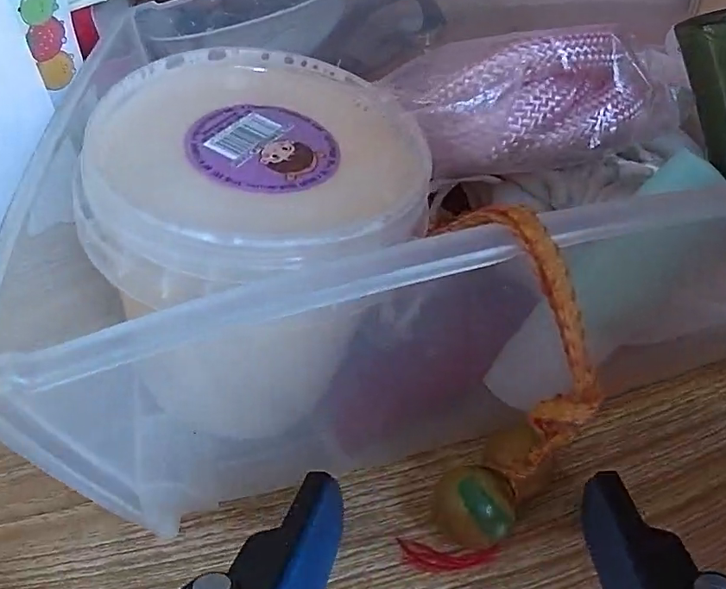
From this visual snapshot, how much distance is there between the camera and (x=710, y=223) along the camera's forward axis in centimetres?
7.2

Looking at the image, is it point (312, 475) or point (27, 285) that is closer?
point (27, 285)

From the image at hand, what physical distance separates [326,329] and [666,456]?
100 mm

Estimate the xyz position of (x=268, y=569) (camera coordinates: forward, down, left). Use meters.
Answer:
(0.080, 0.045, 0.017)

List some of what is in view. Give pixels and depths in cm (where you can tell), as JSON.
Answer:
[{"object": "tub", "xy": [249, 179], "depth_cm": 8.6}, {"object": "bead charm", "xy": [477, 504], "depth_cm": 10.5}, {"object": "pink rope", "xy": [533, 94]}]

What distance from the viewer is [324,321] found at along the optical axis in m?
0.072

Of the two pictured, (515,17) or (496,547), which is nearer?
(496,547)

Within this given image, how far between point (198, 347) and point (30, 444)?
4.0 centimetres

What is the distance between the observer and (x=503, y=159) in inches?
4.27

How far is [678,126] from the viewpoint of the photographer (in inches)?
4.70

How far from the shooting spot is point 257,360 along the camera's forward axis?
0.250 feet

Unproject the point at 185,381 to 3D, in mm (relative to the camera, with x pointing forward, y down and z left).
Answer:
(76, 12, 27)

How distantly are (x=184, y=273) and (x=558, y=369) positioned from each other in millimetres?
75

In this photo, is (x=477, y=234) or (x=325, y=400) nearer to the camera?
(x=477, y=234)

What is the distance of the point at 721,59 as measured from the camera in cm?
10.8

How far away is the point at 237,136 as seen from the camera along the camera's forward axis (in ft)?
0.305

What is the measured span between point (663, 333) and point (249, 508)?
0.110 metres

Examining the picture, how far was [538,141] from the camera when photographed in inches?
4.25
